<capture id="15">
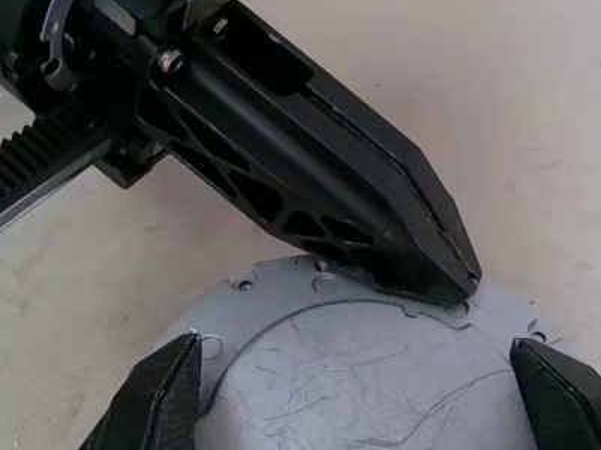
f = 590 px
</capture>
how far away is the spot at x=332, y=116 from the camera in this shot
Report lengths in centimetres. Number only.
11.0
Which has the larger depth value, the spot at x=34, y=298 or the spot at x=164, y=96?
spot at x=34, y=298
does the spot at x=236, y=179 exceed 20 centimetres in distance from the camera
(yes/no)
no
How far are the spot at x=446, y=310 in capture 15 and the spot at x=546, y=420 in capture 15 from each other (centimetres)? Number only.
2.8
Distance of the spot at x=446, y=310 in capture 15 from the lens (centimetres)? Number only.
11.3
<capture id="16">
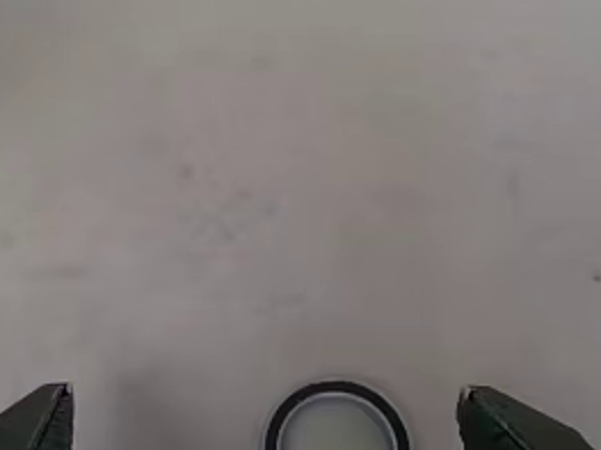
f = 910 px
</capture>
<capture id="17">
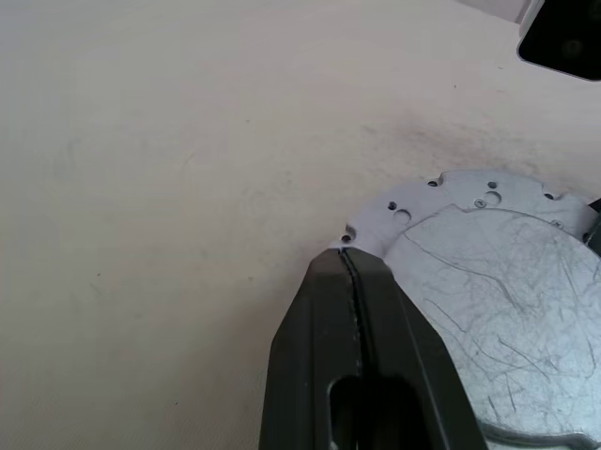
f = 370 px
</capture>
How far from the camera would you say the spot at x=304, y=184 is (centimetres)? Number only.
17.8
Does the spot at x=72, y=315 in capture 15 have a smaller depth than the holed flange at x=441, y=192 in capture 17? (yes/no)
no
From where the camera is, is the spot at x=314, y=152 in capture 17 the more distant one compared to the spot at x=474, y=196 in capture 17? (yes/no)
yes
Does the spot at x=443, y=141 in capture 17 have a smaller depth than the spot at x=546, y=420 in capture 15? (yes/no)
no
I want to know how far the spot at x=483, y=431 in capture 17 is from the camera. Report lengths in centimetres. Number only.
7.4
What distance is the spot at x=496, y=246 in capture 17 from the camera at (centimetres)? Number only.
10.0
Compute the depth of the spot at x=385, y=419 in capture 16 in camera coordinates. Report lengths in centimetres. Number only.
12.0
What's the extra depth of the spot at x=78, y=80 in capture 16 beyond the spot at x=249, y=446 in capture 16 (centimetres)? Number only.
2.0
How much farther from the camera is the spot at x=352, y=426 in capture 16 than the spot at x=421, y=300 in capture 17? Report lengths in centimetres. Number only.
2.7
